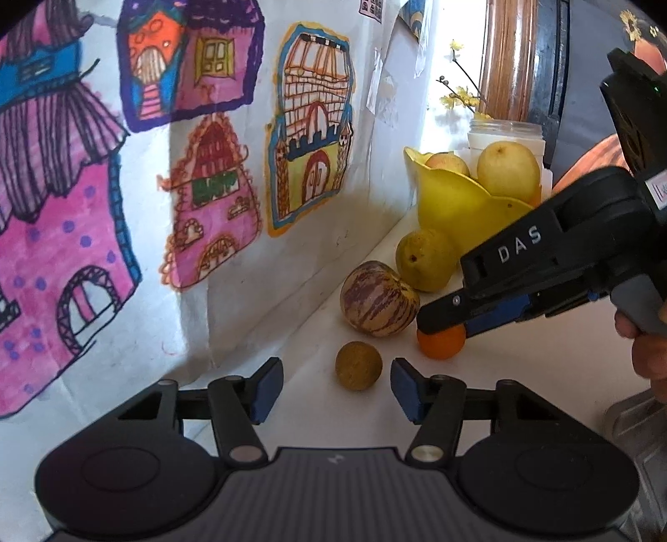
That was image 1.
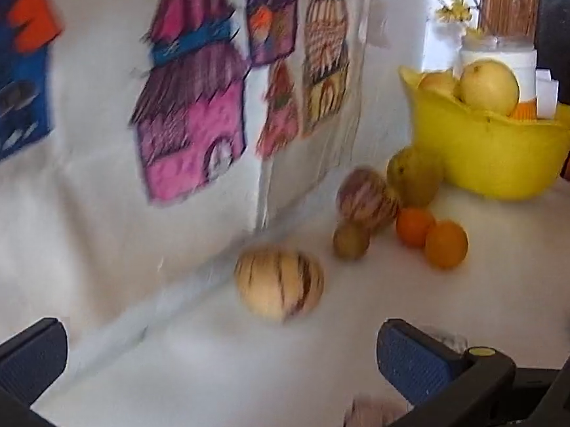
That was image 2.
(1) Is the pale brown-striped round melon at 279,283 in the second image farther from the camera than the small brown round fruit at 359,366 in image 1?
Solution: Yes.
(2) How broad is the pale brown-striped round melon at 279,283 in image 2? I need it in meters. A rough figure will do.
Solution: About 0.05 metres.
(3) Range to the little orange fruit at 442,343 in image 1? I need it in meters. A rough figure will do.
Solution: About 0.18 metres.
